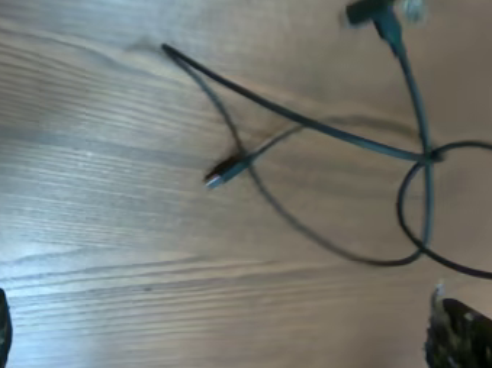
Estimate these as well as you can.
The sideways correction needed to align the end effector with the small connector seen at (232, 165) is 5 millimetres right.
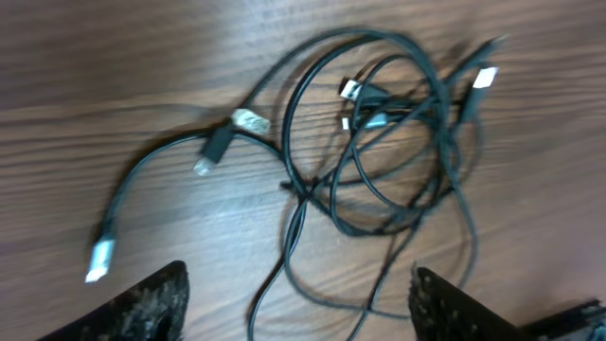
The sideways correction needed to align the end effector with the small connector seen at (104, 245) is 121 millimetres left.
